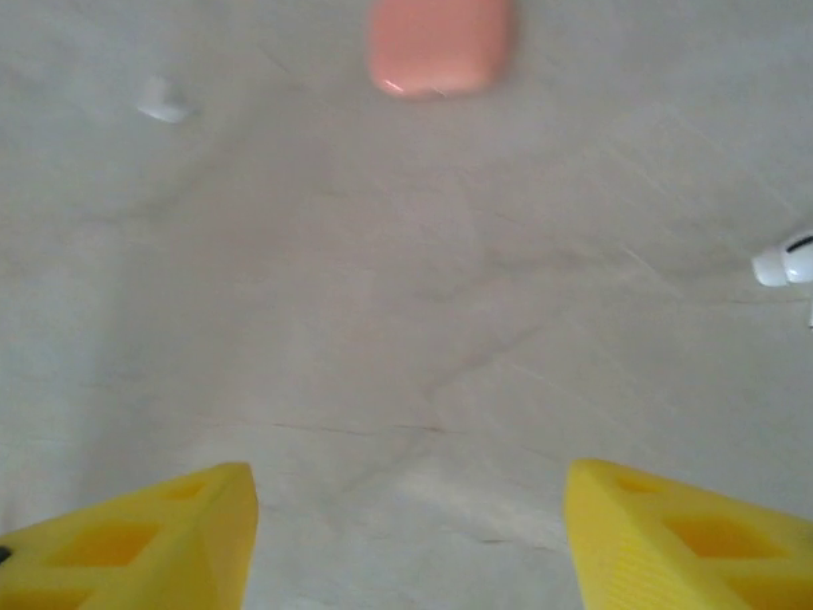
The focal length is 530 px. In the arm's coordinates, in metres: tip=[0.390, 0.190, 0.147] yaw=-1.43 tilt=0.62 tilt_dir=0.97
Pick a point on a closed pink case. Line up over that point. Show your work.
Closed pink case: pixel (442, 31)
Spot straight below the gripper: (565, 359)
Gap right in the picture ≈ -0.042 m
Gap up in the picture ≈ 0.129 m
Picture right, in the arm's axes = (cos(yaw), sin(yaw)) = (cos(-1.43), sin(-1.43)) = (0.140, -0.990)
Picture up, in the arm's axes = (-sin(yaw), cos(yaw)) = (0.990, 0.140)
Move = gap right · picture right + gap up · picture up = -0.042 · (0.140, -0.990) + 0.129 · (0.990, 0.140) = (0.122, 0.060) m
Target = tip + move = (0.390, 0.190) + (0.122, 0.060) = (0.512, 0.250) m
Distance to move = √(0.122² + 0.060²) = 0.136 m
Lined up already (within 0.02 m)? 0.136 ≥ 0.02, so no
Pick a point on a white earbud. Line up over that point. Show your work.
White earbud: pixel (797, 266)
Spot straight below the gripper: (565, 359)
Gap right in the picture ≈ 0.073 m
Gap up in the picture ≈ 0.037 m
Picture right, in the arm's axes = (cos(yaw), sin(yaw)) = (cos(-1.43), sin(-1.43)) = (0.140, -0.990)
Picture up, in the arm's axes = (-sin(yaw), cos(yaw)) = (0.990, 0.140)
Move = gap right · picture right + gap up · picture up = 0.073 · (0.140, -0.990) + 0.037 · (0.990, 0.140) = (0.047, -0.067) m
Target = tip + move = (0.390, 0.190) + (0.047, -0.067) = (0.437, 0.123) m
Distance to move = √(0.047² + (-0.067)²) = 0.082 m
Lined up already (within 0.02 m)? 0.082 ≥ 0.02, so no
